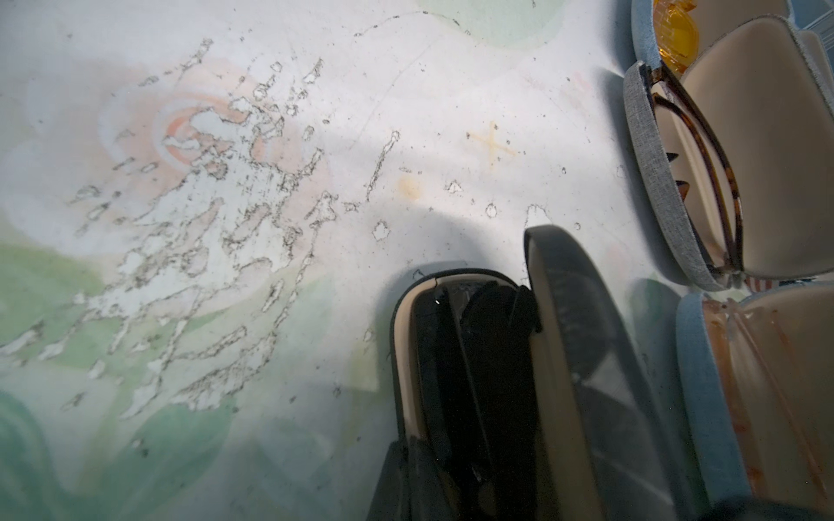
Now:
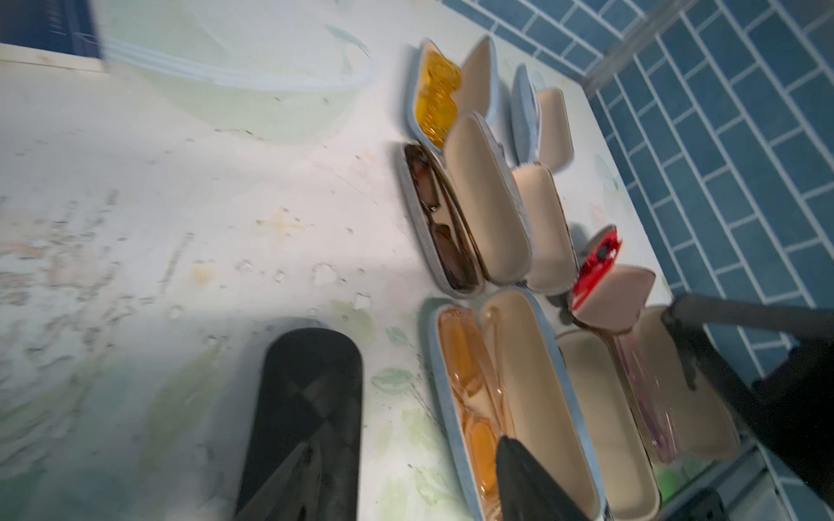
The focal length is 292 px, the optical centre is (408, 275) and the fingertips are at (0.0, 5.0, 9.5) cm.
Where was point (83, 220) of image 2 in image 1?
[288, 88]
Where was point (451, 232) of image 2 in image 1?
[701, 193]
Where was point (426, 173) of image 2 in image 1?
[662, 110]
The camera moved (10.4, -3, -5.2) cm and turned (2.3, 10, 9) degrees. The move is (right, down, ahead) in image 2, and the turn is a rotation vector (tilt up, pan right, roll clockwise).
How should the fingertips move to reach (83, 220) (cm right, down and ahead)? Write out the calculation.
Match in image 1: (288, 88)
Lens distortion: small
Without the rotation = (288, 88) rotated by (-2.3, -10, -9) degrees = (197, 113)
Parallax in x = 197 − 83 = 114 px
Pixels from centre = 197 − 408 = -211 px
Depth = (focal length × move right − pixels from centre × move ahead) ÷ parallax = (292 × 10.4 − (-211) × (-5.2)) ÷ 114 = (3036.8 − 1097.2) ÷ 114 = 1939.6 ÷ 114 = 17.0 cm
Right of the camera = (x − centre x) × depth ÷ focal length = (83 − 408) × 17.0 ÷ 292 = -18.9 cm
Down from the camera = (y − centre y) × depth ÷ focal length = (220 − 275) × 17.0 ÷ 292 = -3.2 cm
From the fingertips = (right, down, depth) − fingertips = (-18.9, -3.2, 17.0) − (0.0, 5.0, 9.5) = (-18.9, -8.2, 7.5) cm
Between the fingers? no
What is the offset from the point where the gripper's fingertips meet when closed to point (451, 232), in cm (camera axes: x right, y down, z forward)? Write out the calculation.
Match in image 1: (701, 193)
Lens distortion: small
Without the rotation = (701, 193) rotated by (-2.3, -10, -9) degrees = (598, 181)
Parallax in x = 598 − 451 = 147 px
Pixels from centre = 598 − 408 = 190 px
Depth = (focal length × move right − pixels from centre × move ahead) ÷ parallax = (292 × 10.4 − 190 × (-5.2)) ÷ 147 = (3036.8 − (-988)) ÷ 147 = 4024.8 ÷ 147 = 27.4 cm
Right of the camera ≈ 4.0 cm
Down from the camera ≈ -3.8 cm
From the fingertips = (right, down, depth) − fingertips = (4.0, -3.8, 27.4) − (0.0, 5.0, 9.5) = (4.0, -8.8, 17.9) cm
Between the fingers? no
